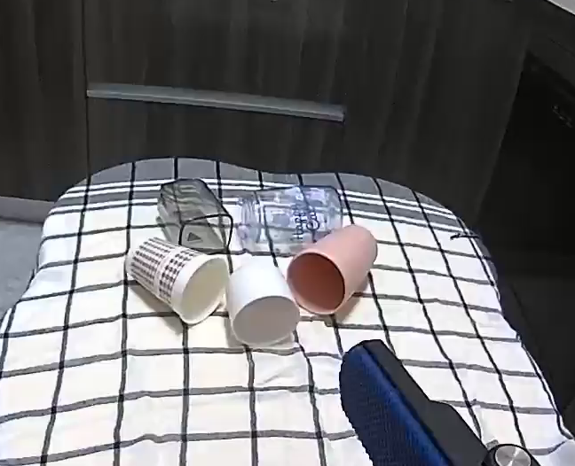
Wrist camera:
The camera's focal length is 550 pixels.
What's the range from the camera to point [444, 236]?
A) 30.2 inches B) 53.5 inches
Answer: A
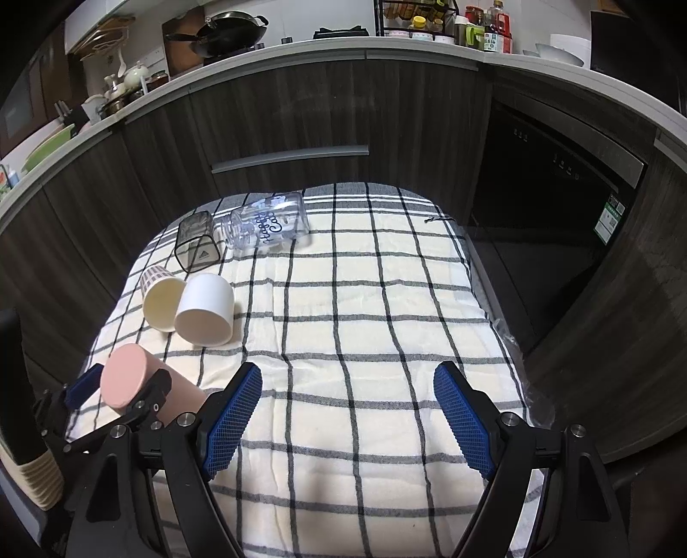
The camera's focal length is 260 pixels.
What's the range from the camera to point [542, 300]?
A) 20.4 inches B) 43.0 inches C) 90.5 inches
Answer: A
